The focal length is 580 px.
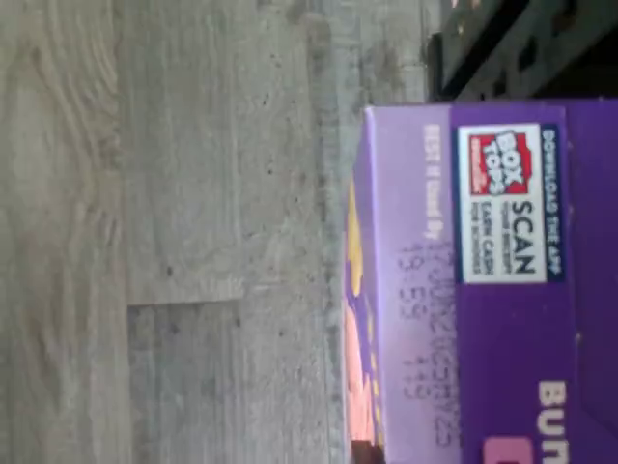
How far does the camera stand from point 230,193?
0.43 m

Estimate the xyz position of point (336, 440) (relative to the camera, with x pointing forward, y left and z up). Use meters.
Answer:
(0.422, -0.014, -0.143)

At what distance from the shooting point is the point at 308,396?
423mm

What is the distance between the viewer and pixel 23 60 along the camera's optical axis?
17.13 inches

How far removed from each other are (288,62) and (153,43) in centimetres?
10.1

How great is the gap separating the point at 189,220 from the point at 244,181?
0.05 metres

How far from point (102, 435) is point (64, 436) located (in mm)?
28

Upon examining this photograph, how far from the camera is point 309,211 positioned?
42.9 centimetres

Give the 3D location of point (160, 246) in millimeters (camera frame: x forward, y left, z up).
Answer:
(429, 115, -3)

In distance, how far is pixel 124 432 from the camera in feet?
1.39

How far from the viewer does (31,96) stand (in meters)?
0.43

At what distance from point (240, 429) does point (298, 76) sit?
26.1cm

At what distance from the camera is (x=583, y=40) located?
184mm

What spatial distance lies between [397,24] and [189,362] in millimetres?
292

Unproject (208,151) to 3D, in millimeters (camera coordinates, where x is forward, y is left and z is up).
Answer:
(432, 81, 67)

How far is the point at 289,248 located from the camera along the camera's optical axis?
16.86 inches

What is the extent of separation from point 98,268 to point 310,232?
0.16 metres

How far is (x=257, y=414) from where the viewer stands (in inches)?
16.65
